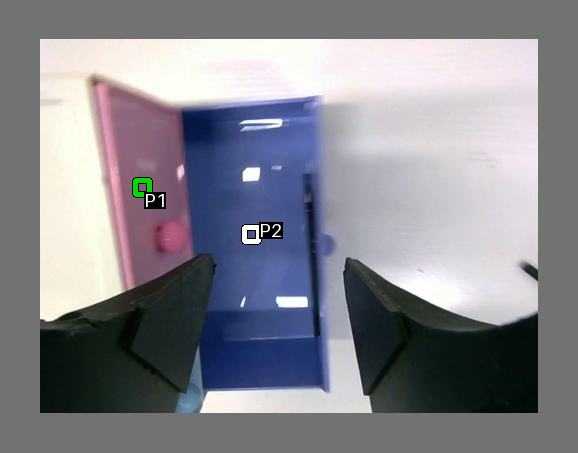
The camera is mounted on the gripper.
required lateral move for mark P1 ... Left.
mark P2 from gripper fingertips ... 15.3 cm.
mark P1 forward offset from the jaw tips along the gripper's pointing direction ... 3.5 cm.
